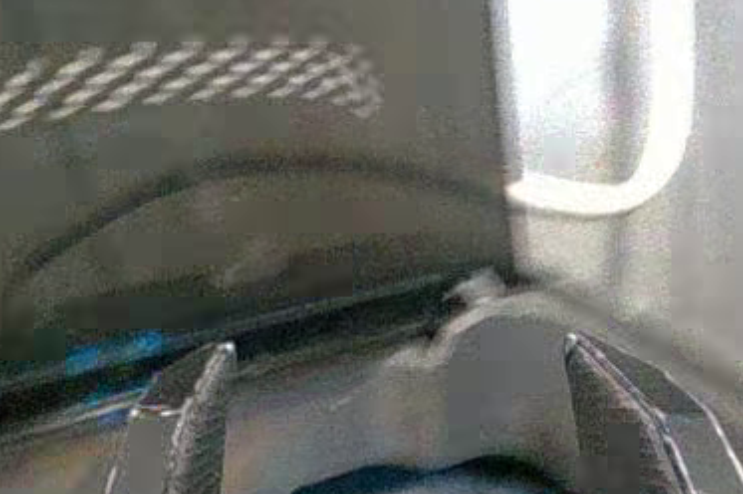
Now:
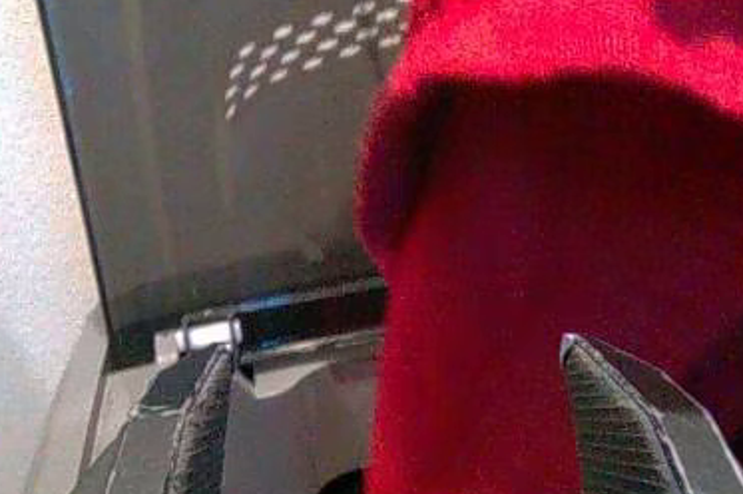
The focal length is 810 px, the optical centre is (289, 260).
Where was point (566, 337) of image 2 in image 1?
on the gripper
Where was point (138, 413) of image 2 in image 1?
on the gripper
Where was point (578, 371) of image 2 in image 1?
on the gripper
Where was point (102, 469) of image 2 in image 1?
on the gripper
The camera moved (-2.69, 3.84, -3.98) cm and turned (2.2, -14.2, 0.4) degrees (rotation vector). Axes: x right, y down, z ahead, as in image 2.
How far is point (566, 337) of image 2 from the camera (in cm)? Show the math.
Match in image 1: it moves with the camera, so can't triangulate
Depth by eye: about 11.1 cm
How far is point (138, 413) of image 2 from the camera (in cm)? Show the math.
Match in image 1: it moves with the camera, so can't triangulate
Depth by eye: about 8.9 cm
